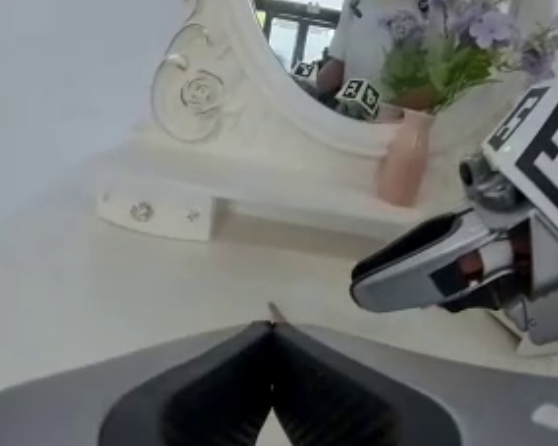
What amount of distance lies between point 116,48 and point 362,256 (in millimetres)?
502

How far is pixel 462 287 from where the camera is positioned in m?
0.171

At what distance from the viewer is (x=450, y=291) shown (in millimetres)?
176

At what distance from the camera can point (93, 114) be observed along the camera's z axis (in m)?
0.435

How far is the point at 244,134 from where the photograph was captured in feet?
1.432

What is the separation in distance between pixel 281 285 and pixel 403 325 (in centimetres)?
14.9

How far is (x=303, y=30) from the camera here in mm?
398

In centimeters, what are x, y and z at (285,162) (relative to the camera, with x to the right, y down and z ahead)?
(1.1, -9.5, 45.3)

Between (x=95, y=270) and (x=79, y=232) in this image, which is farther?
(x=79, y=232)

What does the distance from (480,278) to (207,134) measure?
0.395 m

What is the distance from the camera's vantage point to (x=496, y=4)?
0.240m

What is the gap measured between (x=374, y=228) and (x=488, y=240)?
11.68 inches

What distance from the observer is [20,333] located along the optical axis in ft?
0.680

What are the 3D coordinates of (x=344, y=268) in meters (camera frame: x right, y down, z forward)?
(0.090, 0.063, 0.406)

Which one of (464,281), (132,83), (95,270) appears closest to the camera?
(464,281)

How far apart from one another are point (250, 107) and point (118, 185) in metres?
0.218

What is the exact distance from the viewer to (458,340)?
31.3 cm

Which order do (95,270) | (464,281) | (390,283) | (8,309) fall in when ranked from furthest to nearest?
(95,270), (8,309), (390,283), (464,281)

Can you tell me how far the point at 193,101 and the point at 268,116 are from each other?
0.114 metres

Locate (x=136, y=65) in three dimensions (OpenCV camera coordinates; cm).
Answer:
(-22.1, -24.0, 38.9)

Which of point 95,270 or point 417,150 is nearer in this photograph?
point 95,270

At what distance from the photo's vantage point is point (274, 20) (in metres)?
0.384
